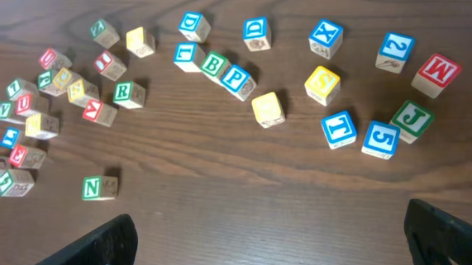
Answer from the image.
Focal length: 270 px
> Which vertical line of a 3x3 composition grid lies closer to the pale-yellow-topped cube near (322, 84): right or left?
right
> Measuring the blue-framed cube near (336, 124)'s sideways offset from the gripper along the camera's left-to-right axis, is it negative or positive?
positive
